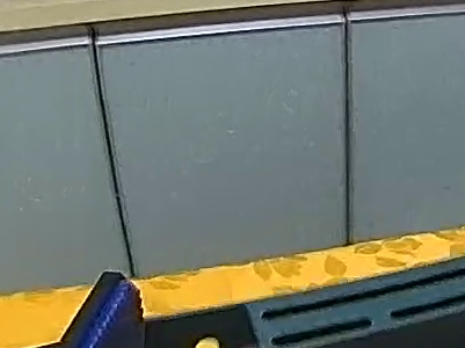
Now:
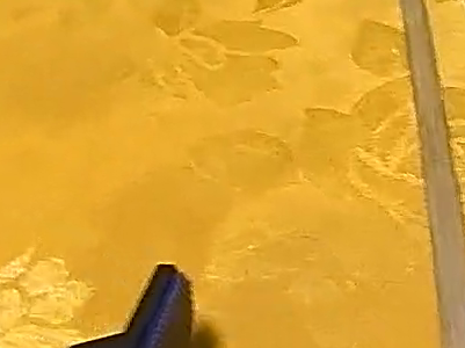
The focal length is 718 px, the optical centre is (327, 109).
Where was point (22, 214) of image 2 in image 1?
out of view
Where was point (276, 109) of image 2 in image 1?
out of view
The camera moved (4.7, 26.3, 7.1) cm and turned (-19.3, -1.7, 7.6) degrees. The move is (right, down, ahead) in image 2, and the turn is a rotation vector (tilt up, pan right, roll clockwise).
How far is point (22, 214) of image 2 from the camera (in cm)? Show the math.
Match in image 1: out of view, so can't triangulate
Depth by eye ≈ 16.1 cm
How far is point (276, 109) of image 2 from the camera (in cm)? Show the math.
Match in image 1: out of view, so can't triangulate
Depth by eye ≈ 17.4 cm
